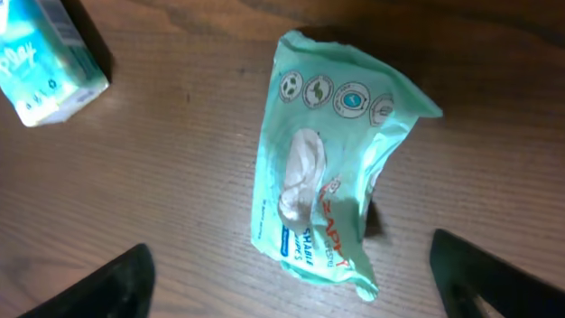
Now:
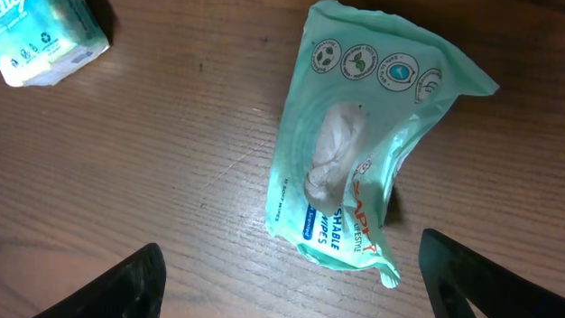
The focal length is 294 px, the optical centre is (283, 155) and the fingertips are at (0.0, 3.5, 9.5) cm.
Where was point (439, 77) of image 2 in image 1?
[392, 101]
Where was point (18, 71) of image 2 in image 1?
[32, 113]
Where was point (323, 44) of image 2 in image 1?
[288, 75]
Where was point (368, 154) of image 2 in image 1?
[334, 176]
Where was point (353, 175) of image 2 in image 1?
[320, 196]
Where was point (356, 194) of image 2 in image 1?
[326, 213]
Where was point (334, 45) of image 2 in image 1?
[296, 76]
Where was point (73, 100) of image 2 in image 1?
[82, 133]
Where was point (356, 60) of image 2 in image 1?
[315, 90]
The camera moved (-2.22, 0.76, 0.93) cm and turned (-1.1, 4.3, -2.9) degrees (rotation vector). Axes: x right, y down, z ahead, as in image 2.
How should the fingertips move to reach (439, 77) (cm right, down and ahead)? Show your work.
Match in image 1: (392, 101)
Lens distortion: small
Corrected for the turn = (392, 101) rotated by (1.1, -4.3, 2.9) degrees = (371, 101)
Disparity in x = 371 - 439 = -68 px
Pixels from centre = 371 - 283 = 88 px
Depth = (focal length * move right - pixels from centre * move ahead) / disparity = (294 * (-2.22) - 88 * 0.93) / (-68) = (-652.68 - 81.84) / (-68) = -734.52 / (-68) = 10.8 cm
Right of the camera = (x - centre x) * depth / focal length = (439 - 283) * 10.8 / 294 = 5.7 cm
Down from the camera = (y - centre y) * depth / focal length = (77 - 155) * 10.8 / 294 = -2.9 cm
Offset = (right, down, depth) - fingertips = (5.7, -2.9, 10.8) - (0.0, 3.5, 9.5) = (5.7, -6.4, 1.3) cm
Between the fingers? no
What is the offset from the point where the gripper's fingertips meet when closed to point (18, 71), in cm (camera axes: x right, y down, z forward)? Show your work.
Match in image 1: (32, 113)
Lens distortion: small
Corrected for the turn = (32, 113) rotated by (1.1, -4.3, 2.9) degrees = (-7, 90)
Disparity in x = -7 - 18 = -25 px
Pixels from centre = -7 - 283 = -290 px
Depth = (focal length * move right - pixels from centre * move ahead) / disparity = (294 * (-2.22) - (-290) * 0.93) / (-25) = (-652.68 - (-269.7)) / (-25) = -382.98 / (-25) = 15.3 cm
Right of the camera ~ -14.0 cm
Down from the camera ~ -4.4 cm
Offset = (right, down, depth) - fingertips = (-14.0, -4.4, 15.3) - (0.0, 3.5, 9.5) = (-14.0, -7.9, 5.8) cm
Between the fingers? no
